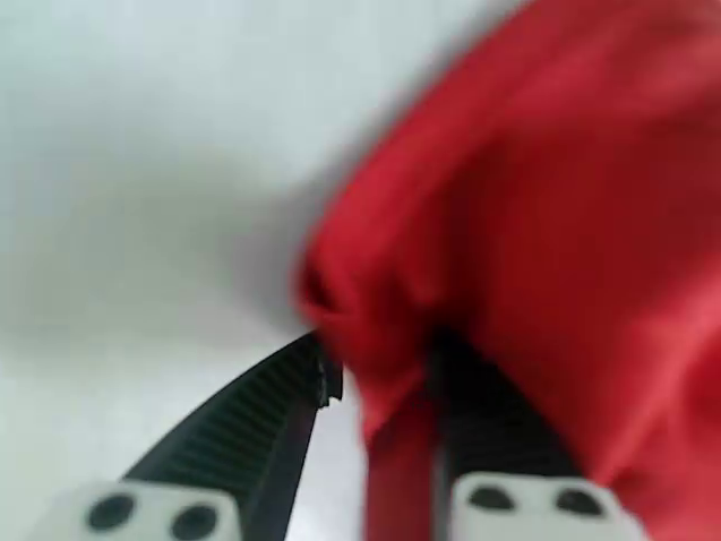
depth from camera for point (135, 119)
The camera is 11.1 cm from point (135, 119).
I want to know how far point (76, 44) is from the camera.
Approximately 10.5 cm.
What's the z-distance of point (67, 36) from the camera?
Roughly 10.4 cm from the viewpoint.
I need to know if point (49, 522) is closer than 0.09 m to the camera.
Yes
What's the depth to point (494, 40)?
10.8 cm.
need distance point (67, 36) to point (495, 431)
Straight line: 11.4 cm.
